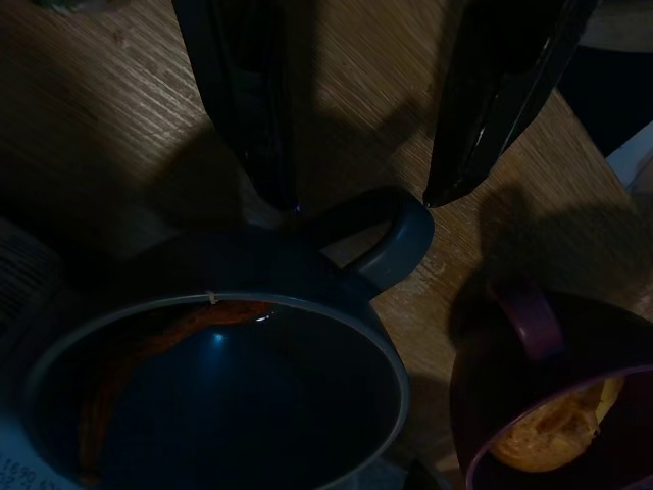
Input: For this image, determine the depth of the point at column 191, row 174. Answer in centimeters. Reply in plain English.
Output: Roughly 13.5 cm from the viewpoint.
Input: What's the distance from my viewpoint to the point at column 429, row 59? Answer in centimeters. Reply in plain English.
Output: Somewhere near 12.2 cm.
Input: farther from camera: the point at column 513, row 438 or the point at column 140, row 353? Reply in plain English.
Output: Farther: the point at column 513, row 438
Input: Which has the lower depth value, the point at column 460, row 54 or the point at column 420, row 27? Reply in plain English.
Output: The point at column 460, row 54, by the look of it.
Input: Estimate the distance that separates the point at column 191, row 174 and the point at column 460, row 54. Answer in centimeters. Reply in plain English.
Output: Looks like 9.2 cm.
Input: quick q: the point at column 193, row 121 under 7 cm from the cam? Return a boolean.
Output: false
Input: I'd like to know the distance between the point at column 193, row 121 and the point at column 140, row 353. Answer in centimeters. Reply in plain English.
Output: approx 7.5 cm
